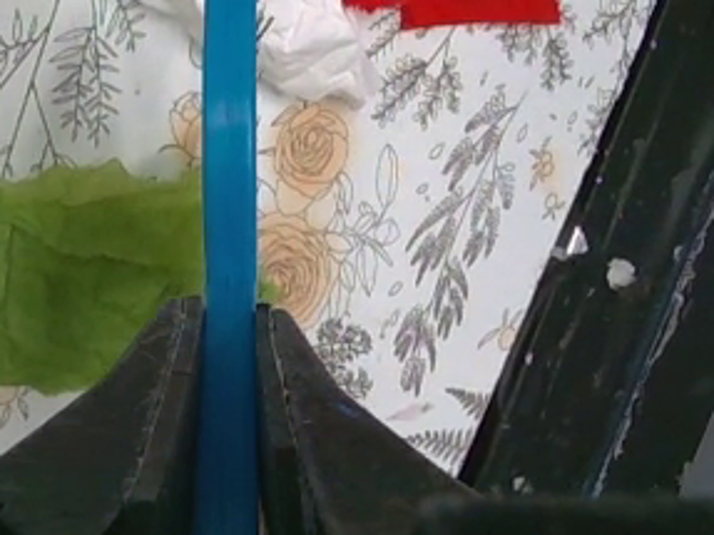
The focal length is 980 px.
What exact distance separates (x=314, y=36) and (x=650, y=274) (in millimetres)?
208

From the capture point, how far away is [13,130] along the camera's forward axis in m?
0.246

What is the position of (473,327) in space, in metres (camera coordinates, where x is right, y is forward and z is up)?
(0.040, 0.356, -0.021)

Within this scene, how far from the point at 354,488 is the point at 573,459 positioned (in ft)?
1.130

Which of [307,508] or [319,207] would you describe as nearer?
[307,508]

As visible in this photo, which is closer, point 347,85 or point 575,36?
point 347,85

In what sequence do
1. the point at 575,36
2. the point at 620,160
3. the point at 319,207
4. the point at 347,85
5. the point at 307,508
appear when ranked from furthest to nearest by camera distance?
the point at 620,160, the point at 575,36, the point at 319,207, the point at 347,85, the point at 307,508

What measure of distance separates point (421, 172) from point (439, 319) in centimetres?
5.4

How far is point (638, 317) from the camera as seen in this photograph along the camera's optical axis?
407mm

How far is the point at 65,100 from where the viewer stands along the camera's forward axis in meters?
0.251

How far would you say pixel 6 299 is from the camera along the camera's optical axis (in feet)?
0.799

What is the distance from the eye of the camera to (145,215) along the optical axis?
25.4 centimetres

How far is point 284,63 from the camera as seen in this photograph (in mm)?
254

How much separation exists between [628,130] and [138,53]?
0.654 feet

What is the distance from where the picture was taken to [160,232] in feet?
0.844

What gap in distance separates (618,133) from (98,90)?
0.204 m

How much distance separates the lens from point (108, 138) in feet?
0.859

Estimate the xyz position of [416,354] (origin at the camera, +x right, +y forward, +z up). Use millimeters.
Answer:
(20, 345, -30)

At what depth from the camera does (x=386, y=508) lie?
0.076 m

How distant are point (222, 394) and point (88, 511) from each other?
0.148 ft

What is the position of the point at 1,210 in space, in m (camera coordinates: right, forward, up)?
(-0.089, 0.235, 0.014)

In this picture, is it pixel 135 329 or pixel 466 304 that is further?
pixel 466 304

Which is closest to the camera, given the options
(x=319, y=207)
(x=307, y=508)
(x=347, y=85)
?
(x=307, y=508)
